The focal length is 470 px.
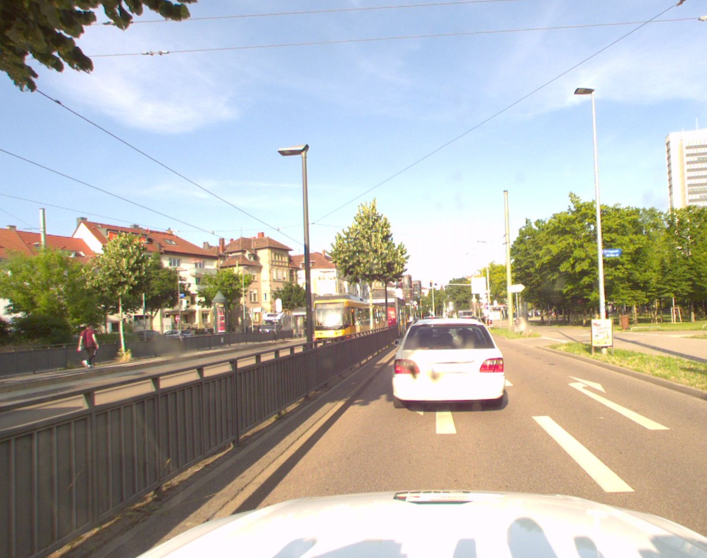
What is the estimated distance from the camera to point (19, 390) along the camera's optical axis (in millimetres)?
13953

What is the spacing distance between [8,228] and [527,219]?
62540 millimetres

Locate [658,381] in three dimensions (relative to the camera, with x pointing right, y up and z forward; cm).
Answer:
(623, -204, 858)

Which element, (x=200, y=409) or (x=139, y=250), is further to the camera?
(x=139, y=250)

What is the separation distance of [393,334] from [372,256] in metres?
6.31

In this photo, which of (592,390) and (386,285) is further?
(386,285)

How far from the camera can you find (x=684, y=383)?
7.86 meters

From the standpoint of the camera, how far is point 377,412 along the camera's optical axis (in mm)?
7277

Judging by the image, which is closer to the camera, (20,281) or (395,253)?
(395,253)

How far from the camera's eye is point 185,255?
78.6 meters

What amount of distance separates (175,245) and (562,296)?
6208 centimetres

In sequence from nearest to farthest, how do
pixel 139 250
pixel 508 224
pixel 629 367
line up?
pixel 629 367
pixel 139 250
pixel 508 224

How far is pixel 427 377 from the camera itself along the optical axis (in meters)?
6.47

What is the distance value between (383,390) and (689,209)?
36334 millimetres

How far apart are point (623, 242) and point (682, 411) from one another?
90.9ft

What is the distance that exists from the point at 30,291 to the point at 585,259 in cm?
3950

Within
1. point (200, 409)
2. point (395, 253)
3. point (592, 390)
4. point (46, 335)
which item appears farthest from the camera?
point (46, 335)

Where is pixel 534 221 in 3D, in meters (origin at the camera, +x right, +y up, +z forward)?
(18.22, 5.66, 44.89)

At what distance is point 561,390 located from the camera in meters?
8.51

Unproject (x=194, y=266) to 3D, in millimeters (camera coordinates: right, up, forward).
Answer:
(-24448, 1643, 79977)

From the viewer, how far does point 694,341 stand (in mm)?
15792

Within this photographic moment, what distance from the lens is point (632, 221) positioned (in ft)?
98.7

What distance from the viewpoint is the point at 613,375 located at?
33.0 ft
